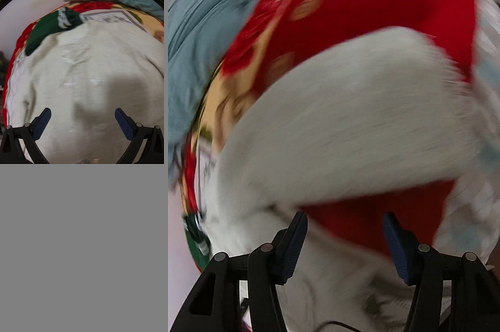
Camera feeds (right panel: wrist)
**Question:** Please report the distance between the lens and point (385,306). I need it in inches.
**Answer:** It's about 4.7 inches away.

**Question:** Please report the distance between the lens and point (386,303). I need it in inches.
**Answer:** It's about 4.7 inches away.

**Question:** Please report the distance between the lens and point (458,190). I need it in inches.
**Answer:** It's about 4.1 inches away.

